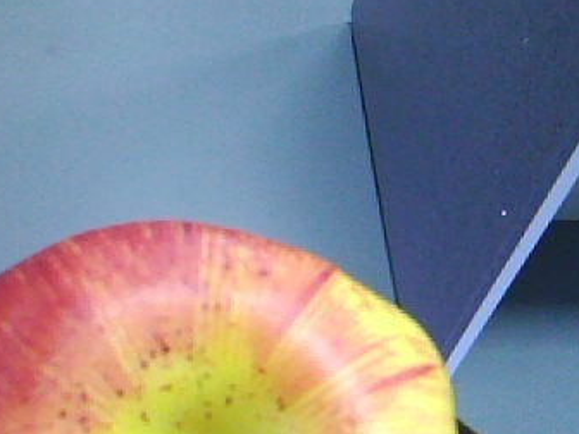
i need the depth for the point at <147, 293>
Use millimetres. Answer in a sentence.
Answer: Relative to the camera, the point at <147, 293> sits at a depth of 99 millimetres.
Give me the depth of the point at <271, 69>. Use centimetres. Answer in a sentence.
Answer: Seen from the camera, the point at <271, 69> lies at a depth of 154.3 centimetres.
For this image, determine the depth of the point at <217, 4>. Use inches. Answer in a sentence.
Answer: The estimated depth of the point at <217, 4> from the camera is 64.3 inches.
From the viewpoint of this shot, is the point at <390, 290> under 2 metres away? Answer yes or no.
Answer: Yes
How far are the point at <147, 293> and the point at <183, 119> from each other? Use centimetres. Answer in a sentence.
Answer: The distance separating the point at <147, 293> and the point at <183, 119> is roughly 136.7 centimetres.
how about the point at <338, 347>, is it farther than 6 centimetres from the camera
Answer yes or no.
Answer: Yes
